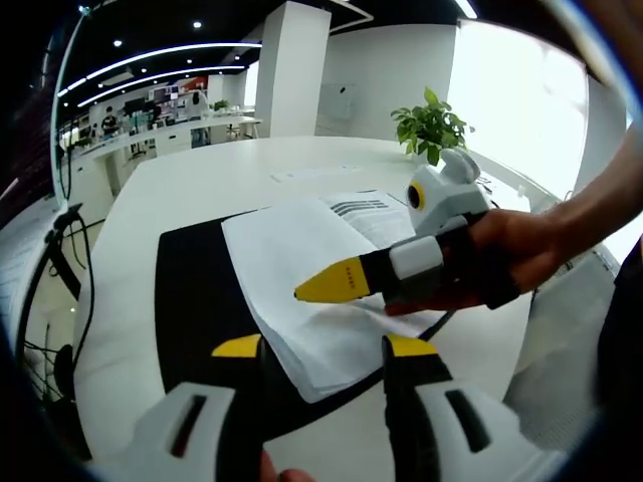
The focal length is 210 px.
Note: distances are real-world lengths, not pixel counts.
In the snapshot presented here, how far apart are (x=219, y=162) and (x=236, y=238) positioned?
1.463 feet

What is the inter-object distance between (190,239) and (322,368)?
259 mm

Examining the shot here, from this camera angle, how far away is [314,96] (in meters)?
2.53

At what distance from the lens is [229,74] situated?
4.78 m

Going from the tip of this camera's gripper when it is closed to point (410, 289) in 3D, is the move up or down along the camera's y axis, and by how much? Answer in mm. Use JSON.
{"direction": "up", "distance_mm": 24}

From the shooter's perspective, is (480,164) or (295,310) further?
(480,164)

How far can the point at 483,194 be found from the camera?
143 mm

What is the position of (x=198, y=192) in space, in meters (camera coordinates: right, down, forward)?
(-0.282, -0.110, 0.407)

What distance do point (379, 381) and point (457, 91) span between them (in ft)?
9.39

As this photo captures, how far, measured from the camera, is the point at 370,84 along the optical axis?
2416 millimetres

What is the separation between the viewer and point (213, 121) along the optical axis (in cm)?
203.3

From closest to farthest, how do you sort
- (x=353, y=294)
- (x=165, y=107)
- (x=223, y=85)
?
(x=353, y=294) → (x=165, y=107) → (x=223, y=85)

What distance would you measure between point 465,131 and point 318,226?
96.0cm

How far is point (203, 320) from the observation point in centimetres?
18.0

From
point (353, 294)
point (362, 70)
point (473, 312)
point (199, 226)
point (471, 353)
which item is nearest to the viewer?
point (353, 294)

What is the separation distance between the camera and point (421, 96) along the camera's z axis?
1.99 metres

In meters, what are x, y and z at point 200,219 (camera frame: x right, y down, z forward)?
(-0.214, -0.038, 0.323)

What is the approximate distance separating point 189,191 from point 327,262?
374 mm

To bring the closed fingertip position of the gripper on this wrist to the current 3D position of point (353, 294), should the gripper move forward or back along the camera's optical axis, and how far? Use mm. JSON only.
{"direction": "forward", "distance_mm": 31}

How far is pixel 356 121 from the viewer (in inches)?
112.09

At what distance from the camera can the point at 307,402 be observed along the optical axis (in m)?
0.13

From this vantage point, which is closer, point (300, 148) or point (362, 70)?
point (300, 148)

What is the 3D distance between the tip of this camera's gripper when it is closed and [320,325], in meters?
0.08

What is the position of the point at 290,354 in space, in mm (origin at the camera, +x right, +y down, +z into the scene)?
(-29, 101, 167)

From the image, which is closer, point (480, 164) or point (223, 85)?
point (480, 164)

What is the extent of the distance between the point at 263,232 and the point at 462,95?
275.0cm

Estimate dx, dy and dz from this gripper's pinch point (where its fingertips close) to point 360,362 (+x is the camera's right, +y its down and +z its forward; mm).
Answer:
(29, 50, 52)
